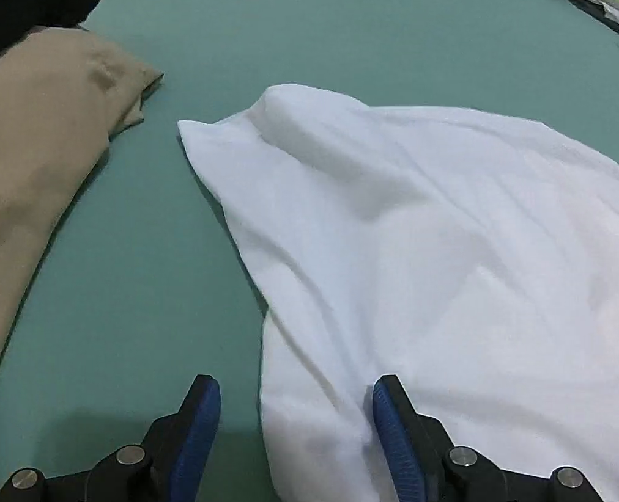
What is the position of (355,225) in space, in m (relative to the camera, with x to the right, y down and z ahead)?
(0.019, -0.011, 0.151)

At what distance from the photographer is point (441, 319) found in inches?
5.03

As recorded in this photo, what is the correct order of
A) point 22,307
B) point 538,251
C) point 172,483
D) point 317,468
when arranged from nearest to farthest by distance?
point 172,483 → point 317,468 → point 22,307 → point 538,251

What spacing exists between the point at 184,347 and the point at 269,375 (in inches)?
1.24

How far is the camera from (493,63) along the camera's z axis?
27.7cm

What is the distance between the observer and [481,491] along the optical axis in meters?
0.059

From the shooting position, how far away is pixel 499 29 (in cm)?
34.4

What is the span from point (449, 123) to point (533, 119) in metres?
0.091

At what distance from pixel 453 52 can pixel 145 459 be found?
33.7 centimetres

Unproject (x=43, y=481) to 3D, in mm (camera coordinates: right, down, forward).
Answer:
(-59, 49, 56)

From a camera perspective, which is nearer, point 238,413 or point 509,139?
point 238,413

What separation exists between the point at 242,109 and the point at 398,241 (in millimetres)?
112

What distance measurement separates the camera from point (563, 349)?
124mm

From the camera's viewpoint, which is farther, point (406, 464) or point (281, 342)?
point (281, 342)

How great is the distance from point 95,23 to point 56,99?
0.675 ft

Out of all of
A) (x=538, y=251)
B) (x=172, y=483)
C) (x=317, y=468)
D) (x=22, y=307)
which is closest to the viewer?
(x=172, y=483)

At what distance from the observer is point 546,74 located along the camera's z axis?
0.298m

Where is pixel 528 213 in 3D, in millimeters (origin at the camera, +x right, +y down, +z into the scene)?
(111, -21, 168)

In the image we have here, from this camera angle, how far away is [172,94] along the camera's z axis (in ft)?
0.641

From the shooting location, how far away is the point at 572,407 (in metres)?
0.111

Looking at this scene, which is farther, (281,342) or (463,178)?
(463,178)

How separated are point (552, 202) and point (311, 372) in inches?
6.40

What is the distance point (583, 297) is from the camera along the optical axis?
14.1 cm
